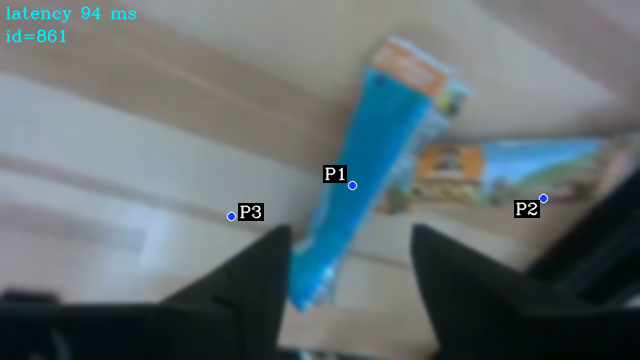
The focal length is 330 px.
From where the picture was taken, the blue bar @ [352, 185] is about 13.4 cm away.
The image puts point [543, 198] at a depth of 16.5 cm.
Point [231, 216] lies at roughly 16.5 cm from the camera.
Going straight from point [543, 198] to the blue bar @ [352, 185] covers 10.6 cm.
